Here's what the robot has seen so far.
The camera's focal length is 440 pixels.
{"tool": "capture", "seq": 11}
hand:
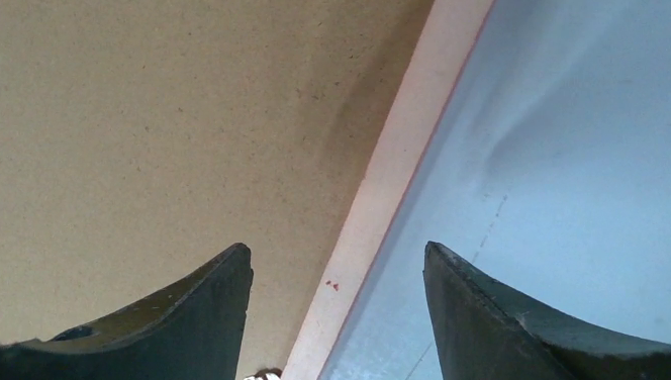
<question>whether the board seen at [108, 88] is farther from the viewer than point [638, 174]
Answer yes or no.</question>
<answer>yes</answer>
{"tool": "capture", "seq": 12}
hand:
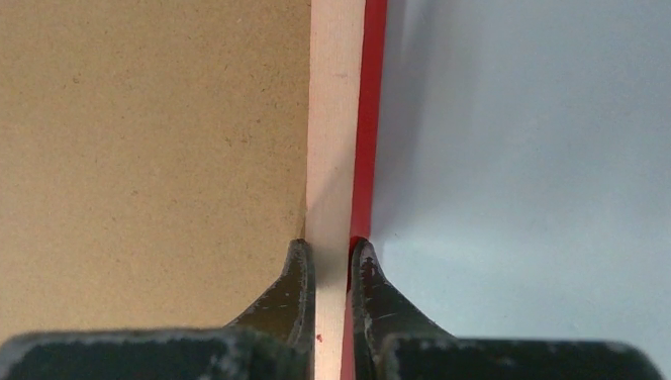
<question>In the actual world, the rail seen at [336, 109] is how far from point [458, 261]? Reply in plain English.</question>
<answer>From the rail seen at [336, 109] to point [458, 261] it is 6.3 centimetres.</answer>
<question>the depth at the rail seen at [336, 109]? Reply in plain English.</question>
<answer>The rail seen at [336, 109] has a depth from the camera of 13.0 centimetres.</answer>
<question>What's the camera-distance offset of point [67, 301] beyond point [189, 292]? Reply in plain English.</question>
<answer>How much farther point [67, 301] is than point [189, 292] from the camera: 3.8 centimetres.</answer>
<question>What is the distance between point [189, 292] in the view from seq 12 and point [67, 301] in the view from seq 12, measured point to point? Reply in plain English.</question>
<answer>The distance from point [189, 292] in the view from seq 12 to point [67, 301] in the view from seq 12 is 8.8 centimetres.</answer>
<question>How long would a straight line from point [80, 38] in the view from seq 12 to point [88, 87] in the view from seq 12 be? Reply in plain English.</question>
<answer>The distance from point [80, 38] in the view from seq 12 to point [88, 87] in the view from seq 12 is 1.9 centimetres.</answer>
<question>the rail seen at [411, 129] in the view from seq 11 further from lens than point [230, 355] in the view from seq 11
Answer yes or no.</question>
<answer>yes</answer>
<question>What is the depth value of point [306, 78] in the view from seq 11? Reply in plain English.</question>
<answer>From the lens, point [306, 78] in the view from seq 11 is about 16.2 centimetres away.</answer>
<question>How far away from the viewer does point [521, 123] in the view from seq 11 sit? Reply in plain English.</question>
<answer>Point [521, 123] in the view from seq 11 has a depth from the camera of 14.9 centimetres.</answer>
